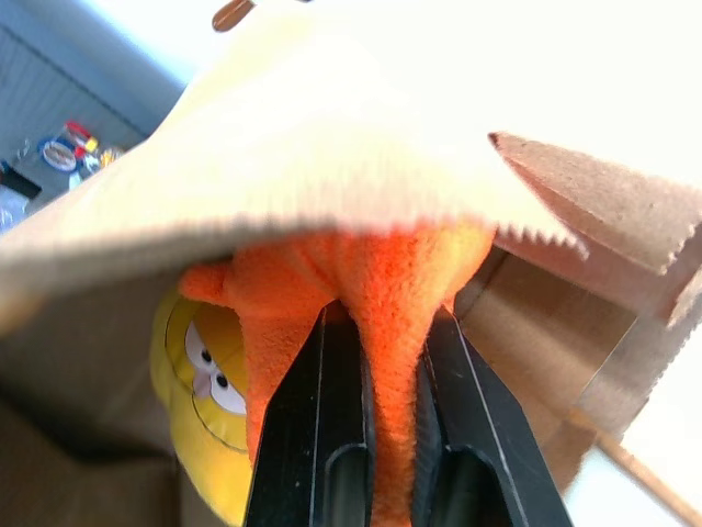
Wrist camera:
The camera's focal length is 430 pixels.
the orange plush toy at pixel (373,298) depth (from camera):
70 mm
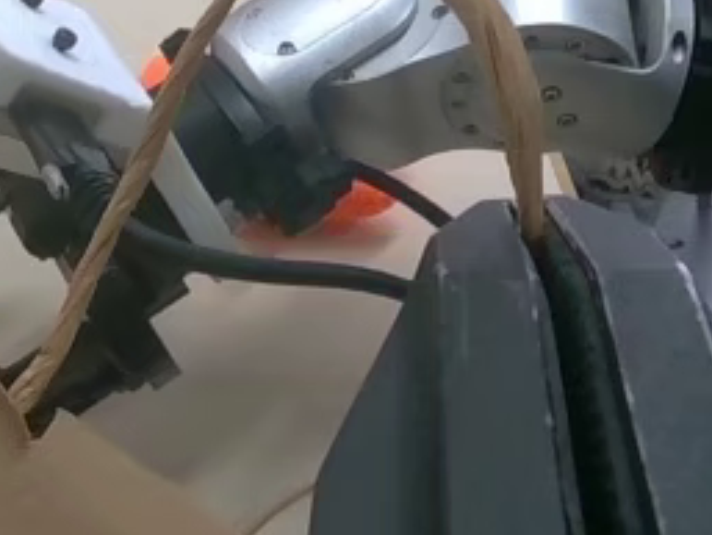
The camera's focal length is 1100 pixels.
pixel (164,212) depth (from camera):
289 mm
